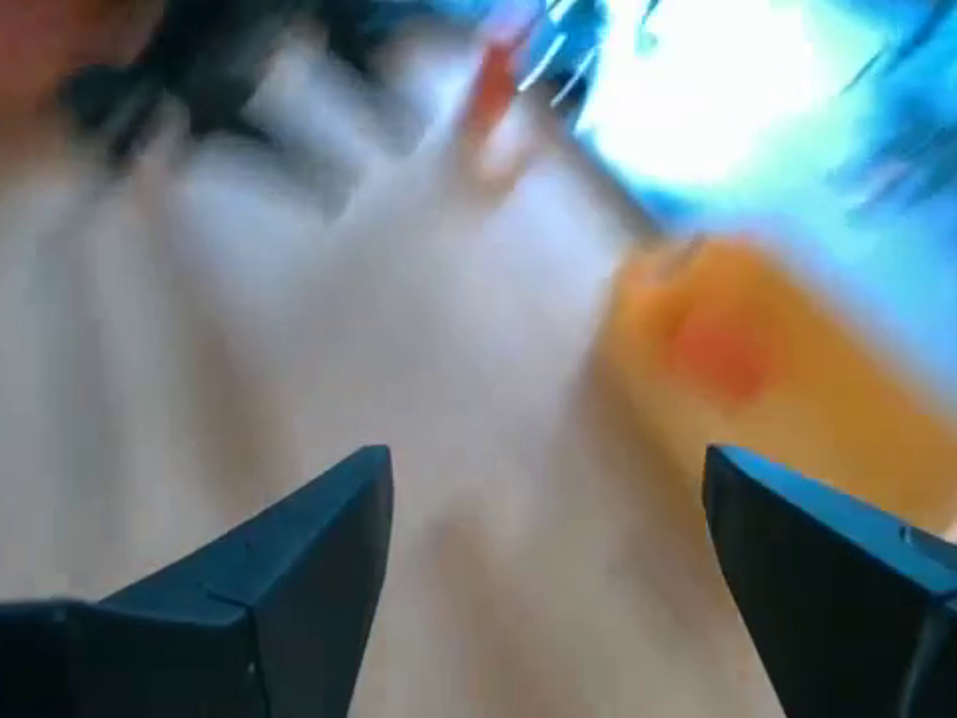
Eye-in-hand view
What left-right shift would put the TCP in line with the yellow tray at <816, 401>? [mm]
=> 182 mm to the right
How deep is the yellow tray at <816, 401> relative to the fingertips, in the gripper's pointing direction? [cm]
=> 26.1 cm
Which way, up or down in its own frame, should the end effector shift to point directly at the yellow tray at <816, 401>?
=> down
